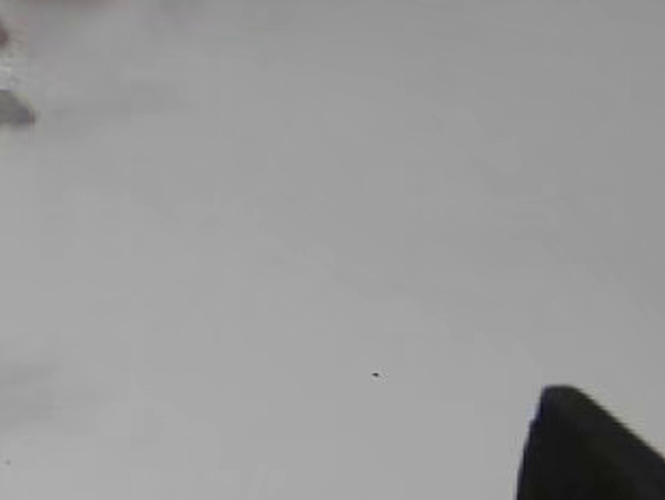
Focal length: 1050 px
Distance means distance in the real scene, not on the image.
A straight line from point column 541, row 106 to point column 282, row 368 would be 182 mm long.
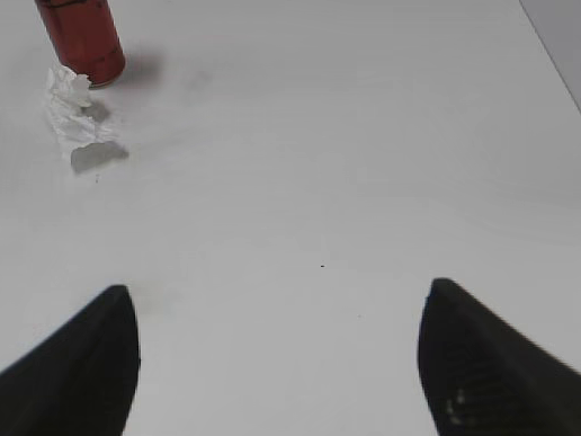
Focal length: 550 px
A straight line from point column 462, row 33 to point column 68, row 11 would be 358 mm long.
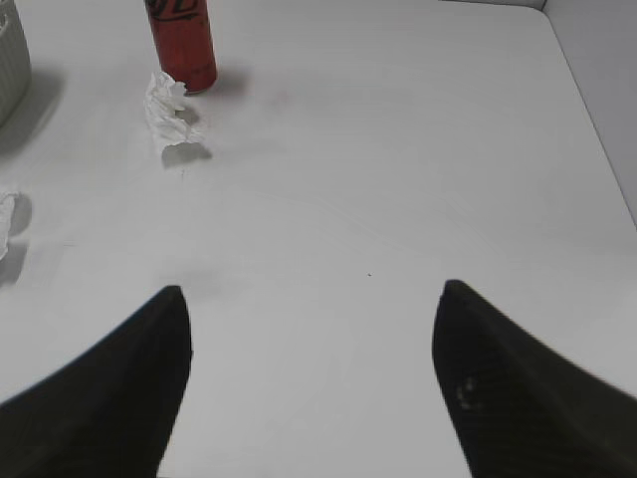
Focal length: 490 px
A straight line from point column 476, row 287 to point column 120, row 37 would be 471 mm long.
